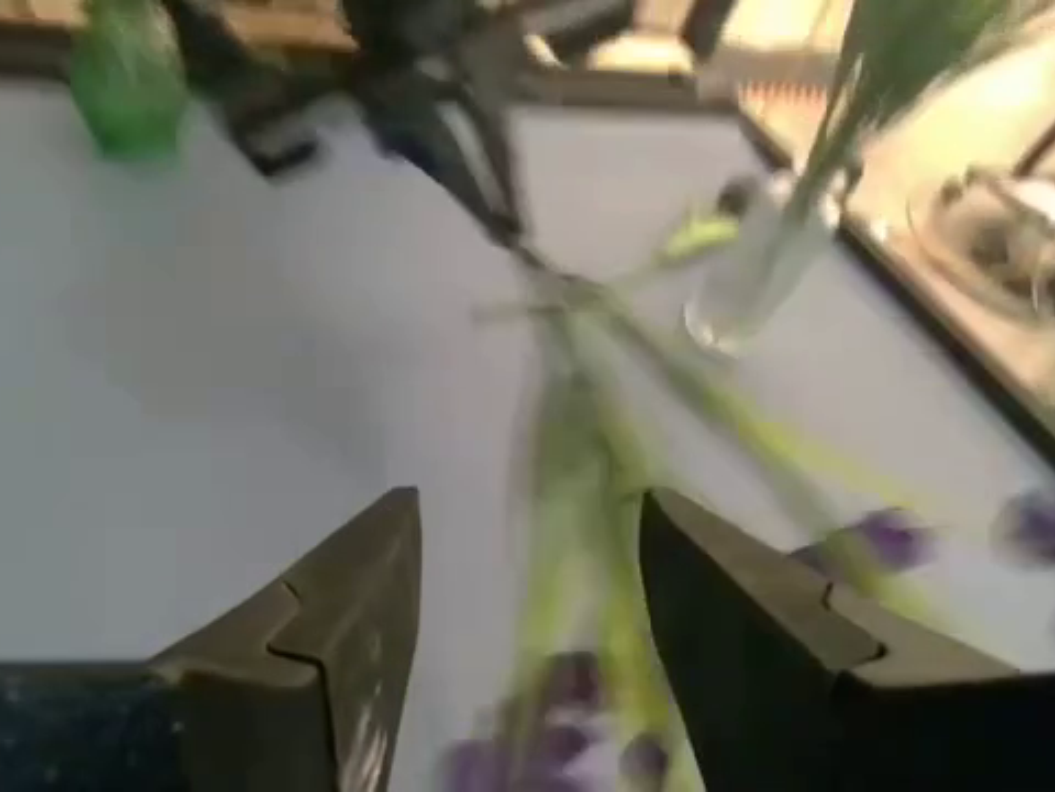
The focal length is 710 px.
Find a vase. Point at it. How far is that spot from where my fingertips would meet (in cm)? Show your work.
Where the fingertips would meet: pixel (535, 520), depth: about 10.9 cm
Vase: pixel (757, 267), depth: about 45.5 cm
Ahead = object depth - fingertip depth = 45.5 - 10.9 = 34.6 cm
Right of the fingertips: about 17.7 cm
Down from the fingertips: about -10.4 cm
Total distance = sqrt(ahead^2 + right^2 + down^2) = sqrt(34.6^2 + 17.7^2 + (-10.4)^2) = 40.2 cm
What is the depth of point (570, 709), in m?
0.32
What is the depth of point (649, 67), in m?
0.77
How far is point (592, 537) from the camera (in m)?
0.38
